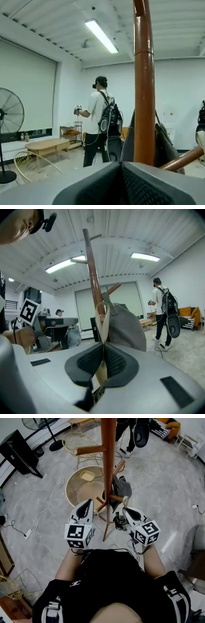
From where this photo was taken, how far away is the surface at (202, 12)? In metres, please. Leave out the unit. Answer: 1.55
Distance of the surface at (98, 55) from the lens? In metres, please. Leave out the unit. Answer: 4.31
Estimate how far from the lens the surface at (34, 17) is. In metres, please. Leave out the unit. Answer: 2.35
